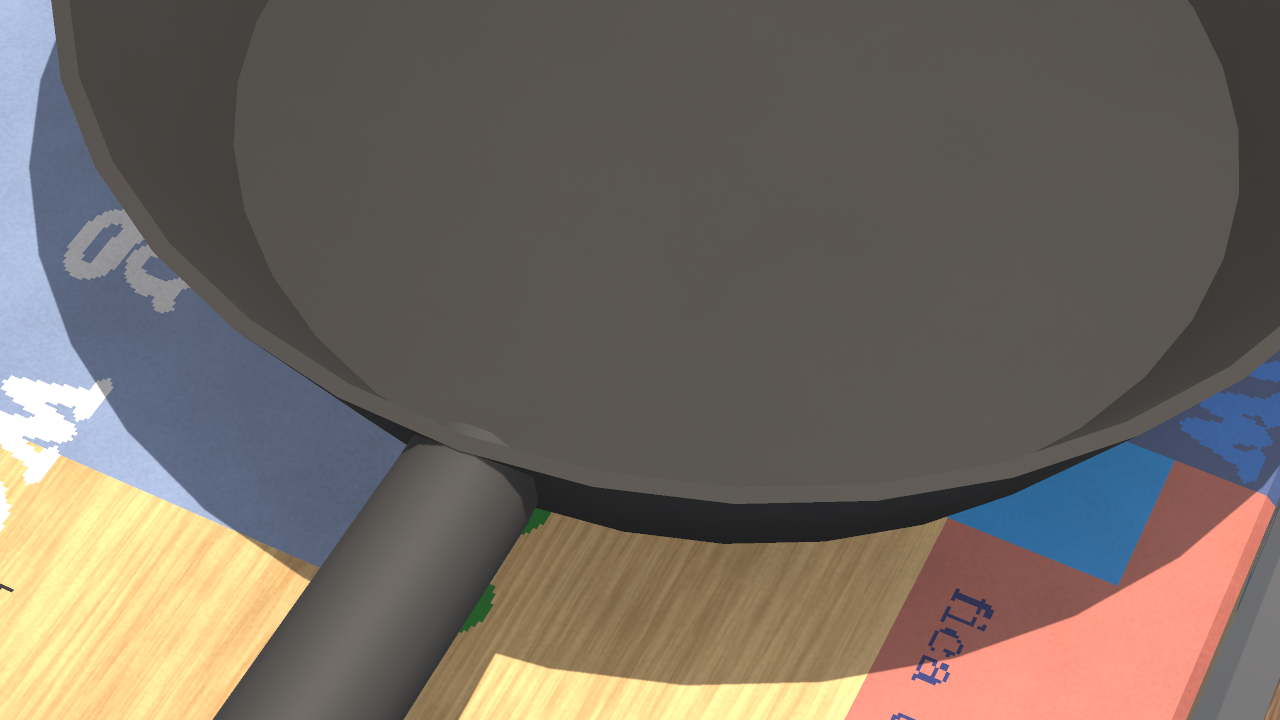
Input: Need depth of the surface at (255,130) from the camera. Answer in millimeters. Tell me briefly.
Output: The surface at (255,130) lies at roughly 495mm from the camera.
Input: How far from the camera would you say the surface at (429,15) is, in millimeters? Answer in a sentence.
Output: The surface at (429,15) has a depth from the camera of 514mm.
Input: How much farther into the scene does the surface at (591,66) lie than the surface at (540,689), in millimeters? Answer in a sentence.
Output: The extra depth of the surface at (591,66) over the surface at (540,689) is 80mm.
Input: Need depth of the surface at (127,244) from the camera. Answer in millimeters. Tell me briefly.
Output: Measured from the camera, the surface at (127,244) is 482mm away.
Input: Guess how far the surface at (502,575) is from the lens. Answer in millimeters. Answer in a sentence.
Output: The camera's distance to the surface at (502,575) comes out to 440mm.
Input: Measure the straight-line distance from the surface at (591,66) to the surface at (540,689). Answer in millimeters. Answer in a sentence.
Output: Going straight from the surface at (591,66) to the surface at (540,689) covers 134mm.
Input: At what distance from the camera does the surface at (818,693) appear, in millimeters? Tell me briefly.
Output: The depth of the surface at (818,693) is 427mm.
